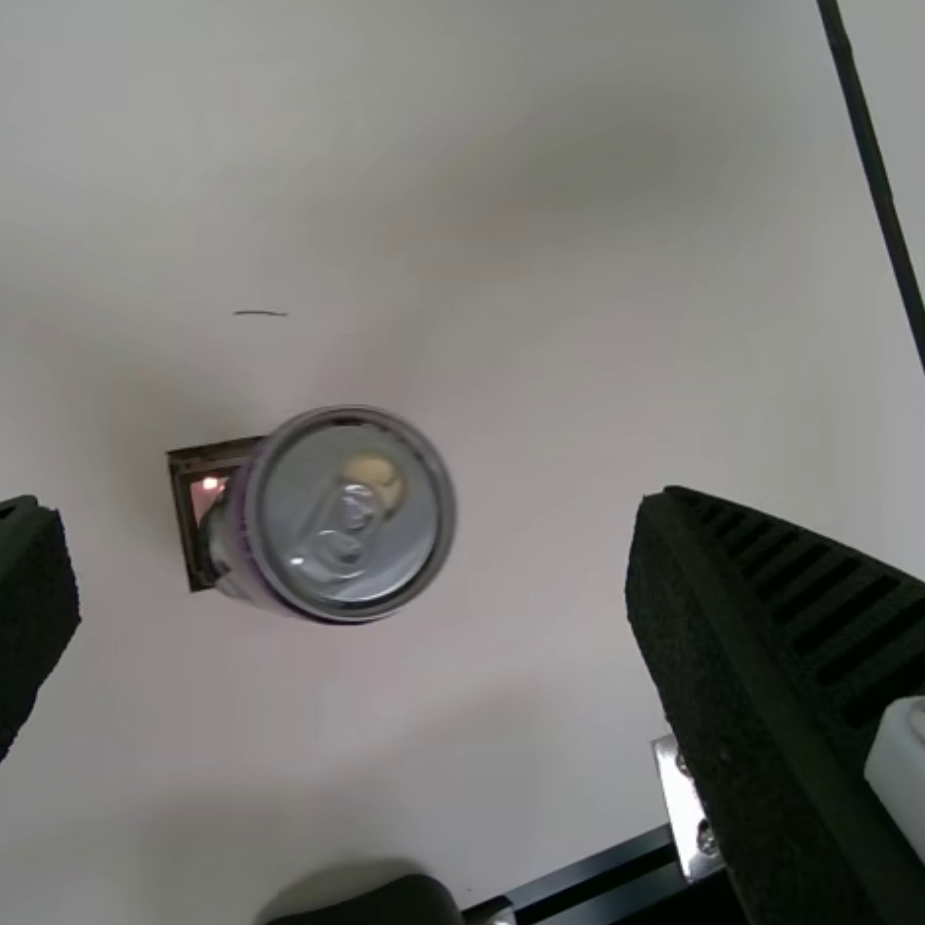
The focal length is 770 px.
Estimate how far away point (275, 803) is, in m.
0.318
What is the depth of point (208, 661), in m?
0.319
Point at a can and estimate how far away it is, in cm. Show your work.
Location: (332, 527)
Endpoints: (305, 616), (357, 407)
Apparent size = √((357 − 305)² + (616 − 407)²) = 215 px
Actual size ≈ 5.4 cm
Distance = focal length × actual size / apparent size = 770 × 5.4 / 215 = 19.3 cm
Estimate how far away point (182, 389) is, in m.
0.333
